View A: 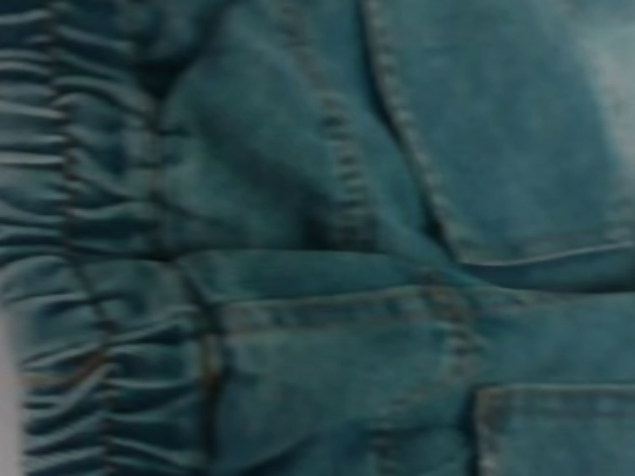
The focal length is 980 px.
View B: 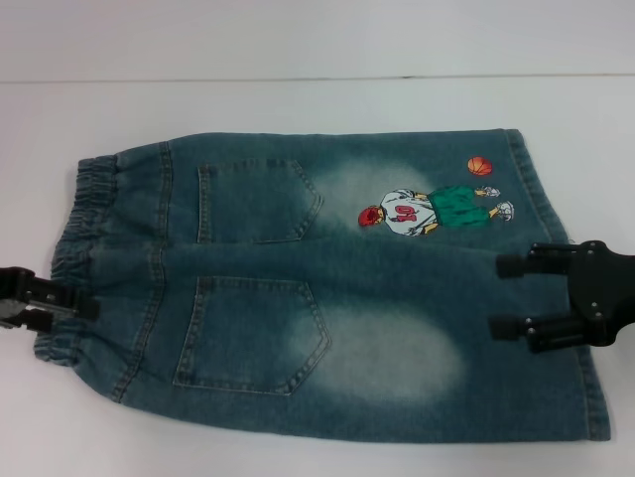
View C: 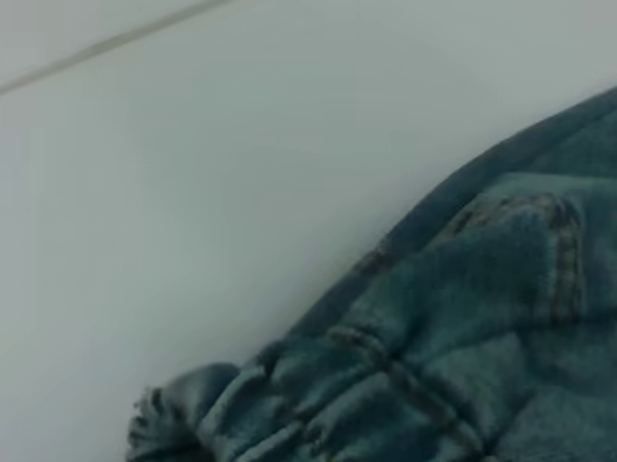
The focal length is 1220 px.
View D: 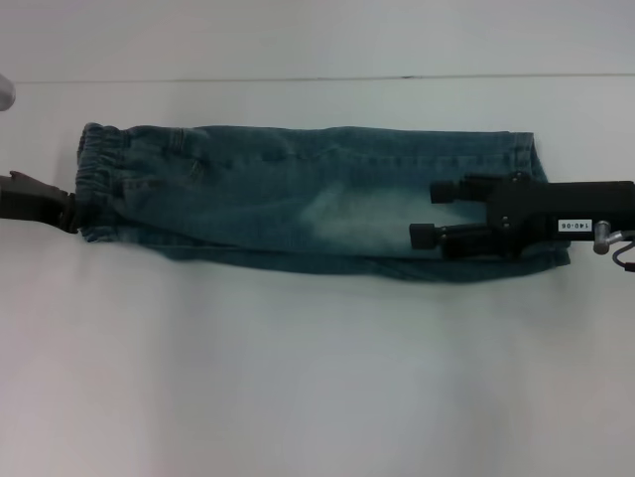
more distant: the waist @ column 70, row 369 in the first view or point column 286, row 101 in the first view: point column 286, row 101 in the first view
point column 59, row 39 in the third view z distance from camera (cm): 34
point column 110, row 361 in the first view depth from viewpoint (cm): 20
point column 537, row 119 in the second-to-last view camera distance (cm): 32
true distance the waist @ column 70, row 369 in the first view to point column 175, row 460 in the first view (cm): 3
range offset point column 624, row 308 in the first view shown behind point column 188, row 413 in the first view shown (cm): 10
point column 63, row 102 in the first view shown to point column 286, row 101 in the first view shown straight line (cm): 6
